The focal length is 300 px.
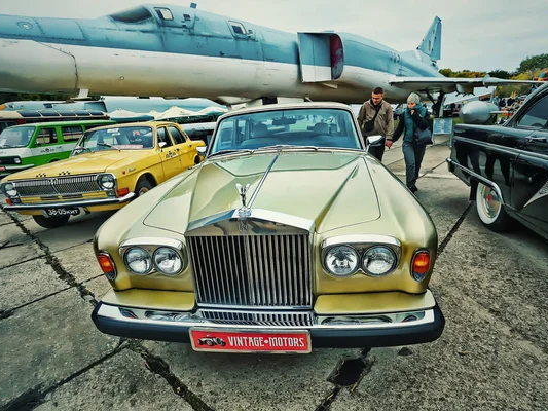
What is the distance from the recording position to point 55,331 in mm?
2322

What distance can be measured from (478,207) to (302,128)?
2762 millimetres

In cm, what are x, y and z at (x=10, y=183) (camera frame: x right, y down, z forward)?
(-359, -30, 415)

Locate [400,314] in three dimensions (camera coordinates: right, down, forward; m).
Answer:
(0.60, 0.52, 1.42)

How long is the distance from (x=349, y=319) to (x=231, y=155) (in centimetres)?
184

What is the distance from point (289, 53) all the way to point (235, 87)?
2485 millimetres

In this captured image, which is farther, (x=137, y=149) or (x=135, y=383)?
(x=137, y=149)

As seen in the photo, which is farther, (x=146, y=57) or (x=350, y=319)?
(x=146, y=57)

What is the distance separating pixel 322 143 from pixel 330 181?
3.22 ft

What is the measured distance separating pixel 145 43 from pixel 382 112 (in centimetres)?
594

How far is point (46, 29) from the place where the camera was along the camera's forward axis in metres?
6.14

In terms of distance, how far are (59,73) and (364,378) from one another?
24.7ft

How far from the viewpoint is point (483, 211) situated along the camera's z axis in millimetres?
3882

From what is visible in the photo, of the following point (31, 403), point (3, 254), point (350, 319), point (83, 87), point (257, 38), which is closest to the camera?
point (350, 319)

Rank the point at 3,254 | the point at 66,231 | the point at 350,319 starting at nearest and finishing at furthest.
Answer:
the point at 350,319
the point at 3,254
the point at 66,231

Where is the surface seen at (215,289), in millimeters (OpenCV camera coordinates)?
(-306, 439, 1583)

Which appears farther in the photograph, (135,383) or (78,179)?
(78,179)

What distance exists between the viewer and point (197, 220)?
1522 millimetres

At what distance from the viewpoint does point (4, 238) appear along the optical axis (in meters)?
4.59

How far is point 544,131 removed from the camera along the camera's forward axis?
266 centimetres

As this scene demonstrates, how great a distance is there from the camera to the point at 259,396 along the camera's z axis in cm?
164

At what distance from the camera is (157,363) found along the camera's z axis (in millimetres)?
1924

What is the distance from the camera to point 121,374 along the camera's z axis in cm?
185
